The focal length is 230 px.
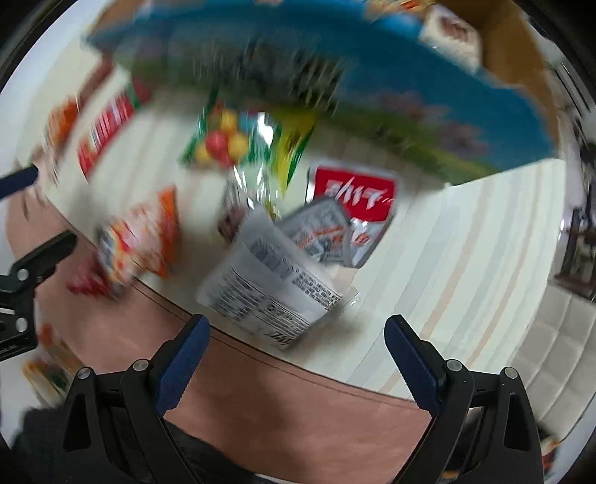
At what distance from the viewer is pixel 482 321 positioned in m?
0.206

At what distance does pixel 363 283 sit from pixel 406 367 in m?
0.130

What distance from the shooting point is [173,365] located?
0.069 metres

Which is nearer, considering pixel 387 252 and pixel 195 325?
pixel 195 325

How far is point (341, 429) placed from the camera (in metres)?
0.239

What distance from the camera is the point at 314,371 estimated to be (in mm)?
230

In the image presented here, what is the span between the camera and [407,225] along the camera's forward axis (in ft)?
0.653

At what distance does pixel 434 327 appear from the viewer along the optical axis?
210 mm

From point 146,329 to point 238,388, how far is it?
0.448 feet

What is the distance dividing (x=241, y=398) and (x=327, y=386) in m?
0.105

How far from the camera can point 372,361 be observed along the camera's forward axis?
8.82 inches

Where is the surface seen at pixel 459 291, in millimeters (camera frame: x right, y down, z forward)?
(176, 41, 203)

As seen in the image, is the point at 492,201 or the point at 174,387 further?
the point at 492,201

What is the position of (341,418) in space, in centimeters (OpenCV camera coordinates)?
(5.7, 20.9, 23.6)

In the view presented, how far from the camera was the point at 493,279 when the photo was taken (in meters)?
0.198

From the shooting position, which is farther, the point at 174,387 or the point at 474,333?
the point at 474,333

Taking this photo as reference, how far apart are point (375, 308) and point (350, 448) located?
0.238 metres
